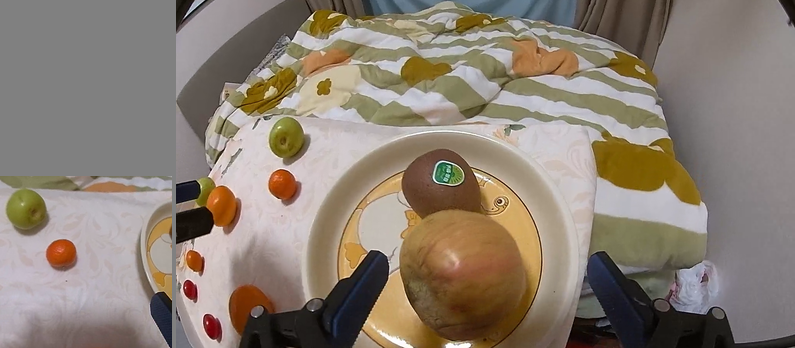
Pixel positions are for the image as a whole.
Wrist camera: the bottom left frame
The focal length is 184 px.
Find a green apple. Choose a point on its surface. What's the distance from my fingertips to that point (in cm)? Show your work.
Where the fingertips would meet: at (74, 287), depth ≈ 13.1 cm
Green apple: at (25, 208), depth ≈ 21.6 cm
Forward = object depth − fingertip depth = 21.6 − 13.1 = 8.5 cm
Right of the fingertips ≈ -5.9 cm
Down from the fingertips ≈ -7.3 cm
Total distance = √(forward² + right² + down²) = √(8.5² + (-5.9)² + (-7.3)²) = 12.7 cm
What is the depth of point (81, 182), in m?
0.51
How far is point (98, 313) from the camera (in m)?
0.20
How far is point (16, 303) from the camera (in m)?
0.20
